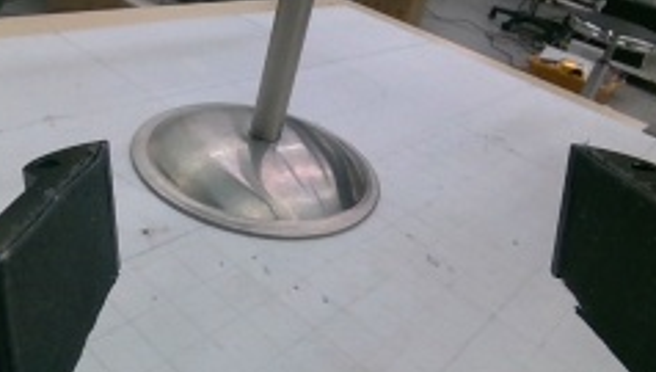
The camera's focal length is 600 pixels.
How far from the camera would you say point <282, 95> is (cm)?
Approx. 33.3 centimeters.

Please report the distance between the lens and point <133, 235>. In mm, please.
Approx. 276 millimeters.

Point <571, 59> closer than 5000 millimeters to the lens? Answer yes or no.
Yes.

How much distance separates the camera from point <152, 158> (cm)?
Approx. 32.8 centimeters.

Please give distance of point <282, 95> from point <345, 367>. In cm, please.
Approx. 15.5 centimeters.

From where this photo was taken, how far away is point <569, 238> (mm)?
Approx. 102 millimeters.

